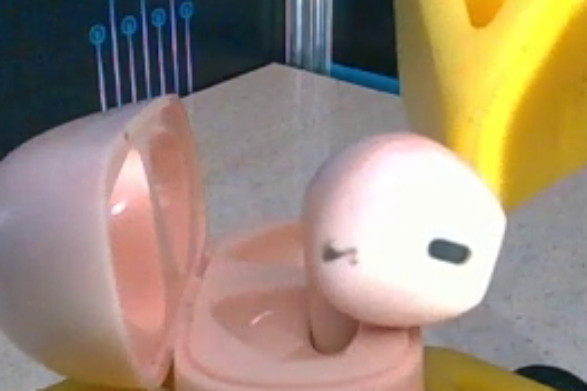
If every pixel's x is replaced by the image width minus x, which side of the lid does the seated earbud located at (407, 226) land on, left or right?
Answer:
left
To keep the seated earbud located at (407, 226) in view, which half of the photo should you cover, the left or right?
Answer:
left
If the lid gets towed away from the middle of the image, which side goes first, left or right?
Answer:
left
